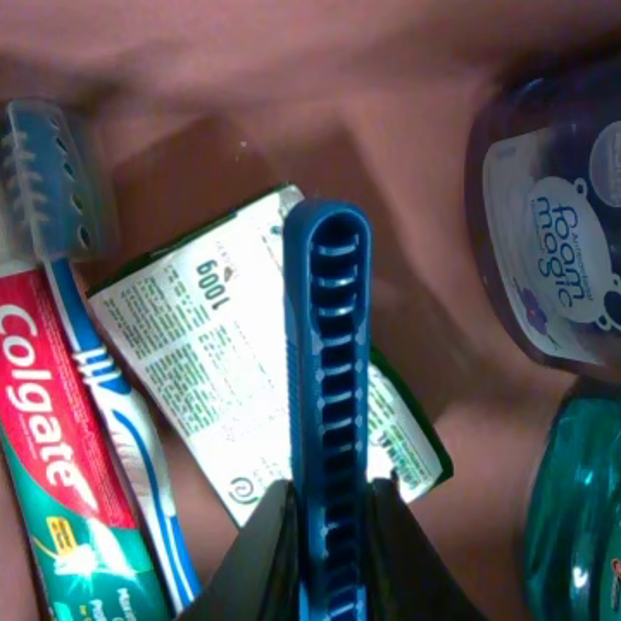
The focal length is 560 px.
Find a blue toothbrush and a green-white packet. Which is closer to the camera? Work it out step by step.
Blue toothbrush: pixel (326, 232), depth ≈ 7.8 cm
Green-white packet: pixel (188, 309), depth ≈ 12.7 cm
Depths: 7.8 < 12.7
Closer to the camera: blue toothbrush
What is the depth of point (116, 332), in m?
0.13
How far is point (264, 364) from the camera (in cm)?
13.1
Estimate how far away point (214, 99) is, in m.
0.15
